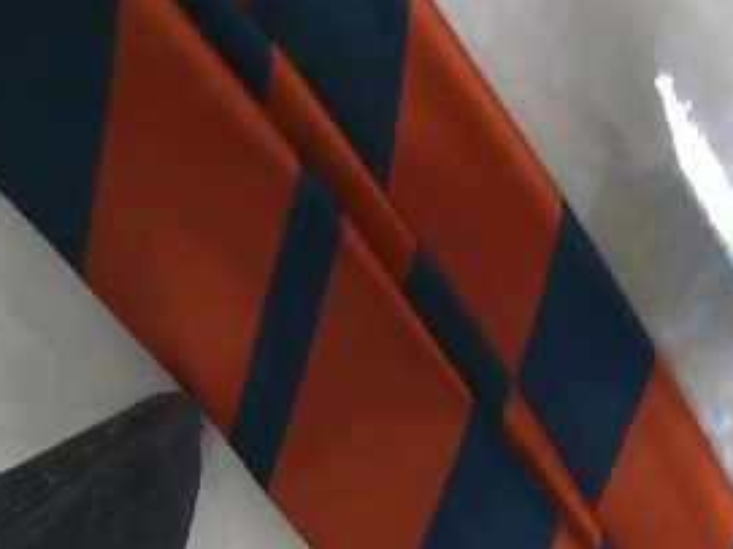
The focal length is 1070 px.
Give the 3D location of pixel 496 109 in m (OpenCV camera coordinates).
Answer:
(0.017, -0.022, 0.139)

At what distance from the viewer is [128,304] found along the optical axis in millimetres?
147

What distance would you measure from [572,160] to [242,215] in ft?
0.15

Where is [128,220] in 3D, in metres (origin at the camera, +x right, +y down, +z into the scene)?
(-0.030, -0.007, 0.141)

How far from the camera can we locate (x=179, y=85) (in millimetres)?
134

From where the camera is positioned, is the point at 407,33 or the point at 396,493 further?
the point at 396,493

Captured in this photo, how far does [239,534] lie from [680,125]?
0.09 meters

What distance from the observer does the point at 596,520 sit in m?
0.17

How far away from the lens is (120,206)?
0.14 metres

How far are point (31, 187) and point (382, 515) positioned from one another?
6.8 cm

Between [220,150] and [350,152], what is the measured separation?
1.6cm

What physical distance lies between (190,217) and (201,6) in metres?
0.03

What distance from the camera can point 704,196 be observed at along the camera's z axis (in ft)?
0.48

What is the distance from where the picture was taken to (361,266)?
0.14 metres

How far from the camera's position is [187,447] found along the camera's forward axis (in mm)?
146

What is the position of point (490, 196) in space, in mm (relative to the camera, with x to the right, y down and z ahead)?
(17, -11, 143)

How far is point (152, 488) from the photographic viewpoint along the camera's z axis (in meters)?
0.13

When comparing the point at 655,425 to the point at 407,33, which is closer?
the point at 407,33

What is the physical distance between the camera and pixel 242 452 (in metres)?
0.16

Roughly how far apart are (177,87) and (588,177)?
55 millimetres
